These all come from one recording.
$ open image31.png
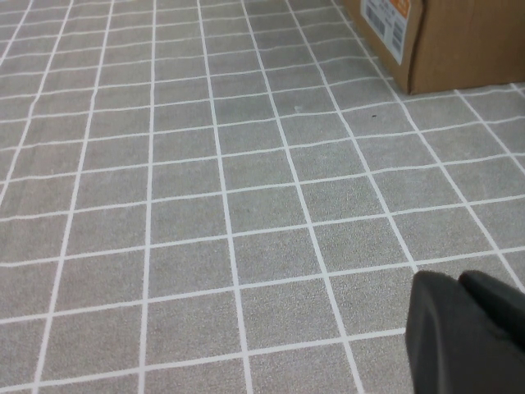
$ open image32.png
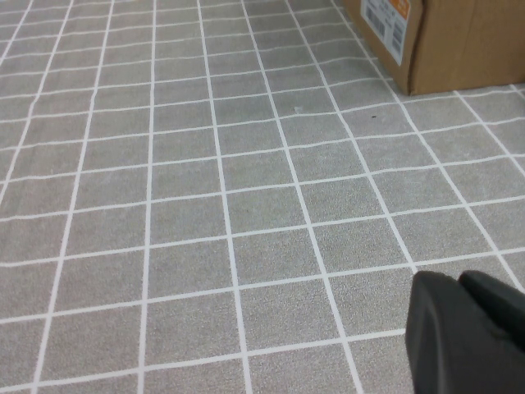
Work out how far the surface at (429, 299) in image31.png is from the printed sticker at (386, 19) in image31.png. 14.8 inches
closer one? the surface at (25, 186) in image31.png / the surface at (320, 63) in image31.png the surface at (25, 186) in image31.png
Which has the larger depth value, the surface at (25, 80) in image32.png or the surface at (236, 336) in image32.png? the surface at (25, 80) in image32.png
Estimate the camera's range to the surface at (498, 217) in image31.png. 11.7 inches
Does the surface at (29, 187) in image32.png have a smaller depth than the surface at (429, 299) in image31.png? nope
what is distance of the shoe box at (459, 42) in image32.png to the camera 14.6 inches
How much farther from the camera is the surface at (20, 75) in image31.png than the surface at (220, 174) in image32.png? 4.6 inches
